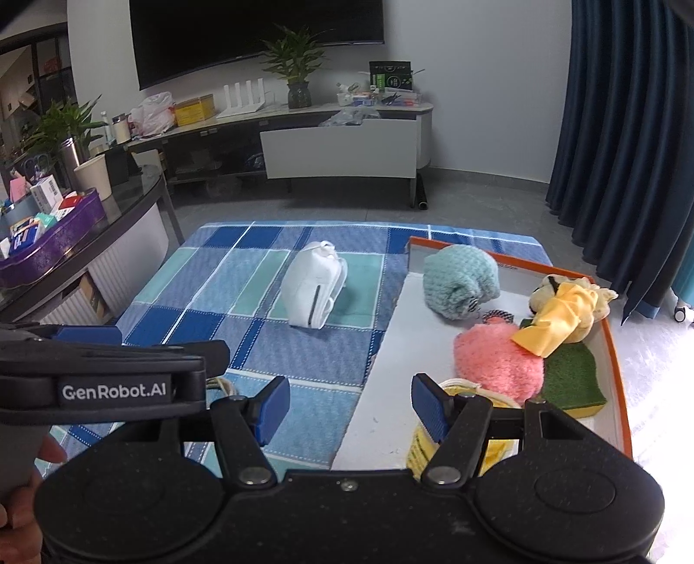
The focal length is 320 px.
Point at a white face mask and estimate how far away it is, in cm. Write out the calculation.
Location: (313, 288)
Edges: (292, 326), (331, 243)
Size in the image = sqrt((331 - 292)^2 + (326 - 243)^2) = 92 px
True size: about 9.6 cm
Distance from the camera = focal length * true size / size in the image = 320 * 9.6 / 92 = 33.4 cm
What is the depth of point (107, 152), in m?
0.590
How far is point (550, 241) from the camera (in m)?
1.166
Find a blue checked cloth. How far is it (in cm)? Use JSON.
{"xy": [207, 277], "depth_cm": 41.1}
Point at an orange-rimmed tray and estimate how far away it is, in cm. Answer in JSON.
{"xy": [390, 390], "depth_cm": 26.9}
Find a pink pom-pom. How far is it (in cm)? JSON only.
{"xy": [498, 359], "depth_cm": 21.6}
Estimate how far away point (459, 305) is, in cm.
29.8
